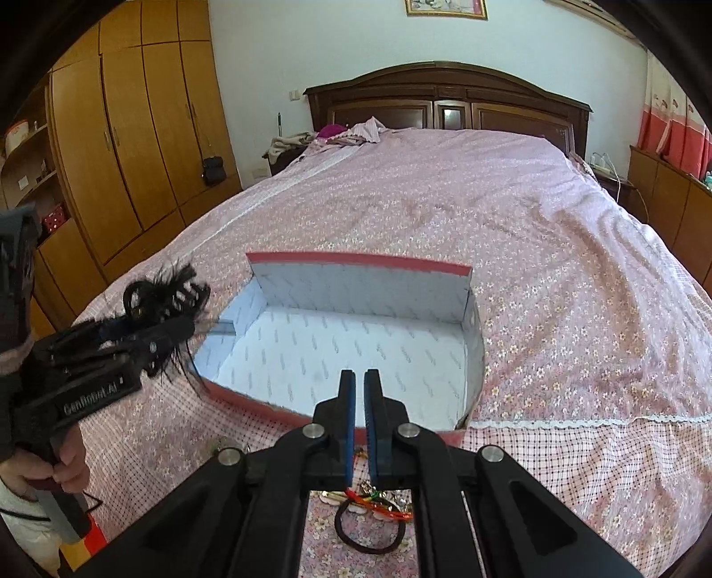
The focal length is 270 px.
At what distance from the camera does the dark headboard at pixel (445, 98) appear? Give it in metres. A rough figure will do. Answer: 1.35 m
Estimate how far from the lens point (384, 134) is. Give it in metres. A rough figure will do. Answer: 1.32 m
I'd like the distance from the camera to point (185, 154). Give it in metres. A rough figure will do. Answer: 1.57 m
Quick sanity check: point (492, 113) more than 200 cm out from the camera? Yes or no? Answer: no
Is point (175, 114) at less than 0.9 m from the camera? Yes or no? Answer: no
